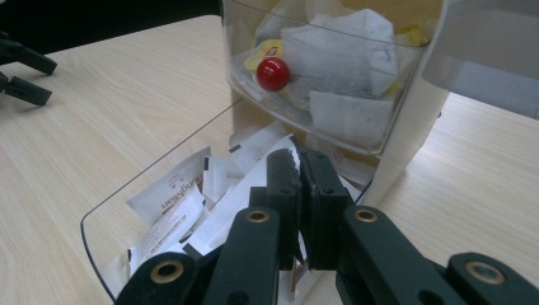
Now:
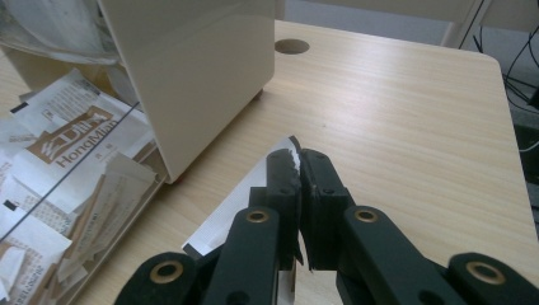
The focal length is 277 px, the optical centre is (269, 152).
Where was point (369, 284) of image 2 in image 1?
on the gripper
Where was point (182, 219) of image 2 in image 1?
hidden
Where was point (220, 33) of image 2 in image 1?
[426, 121]
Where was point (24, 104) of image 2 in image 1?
[239, 146]
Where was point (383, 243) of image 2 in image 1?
on the gripper
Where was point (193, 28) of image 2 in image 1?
[421, 122]
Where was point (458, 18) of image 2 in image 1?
out of view
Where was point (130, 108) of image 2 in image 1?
hidden
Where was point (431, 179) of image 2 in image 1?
out of view
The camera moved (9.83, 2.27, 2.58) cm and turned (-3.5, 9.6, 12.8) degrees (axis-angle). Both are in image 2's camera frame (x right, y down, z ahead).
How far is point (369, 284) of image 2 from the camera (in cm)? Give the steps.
Same point in image 1: it moves with the camera, so can't triangulate
Estimated depth ≈ 5.5 cm
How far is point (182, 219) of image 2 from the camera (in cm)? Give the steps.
Same point in image 1: hidden, so can't triangulate
Estimated depth ≈ 18.5 cm
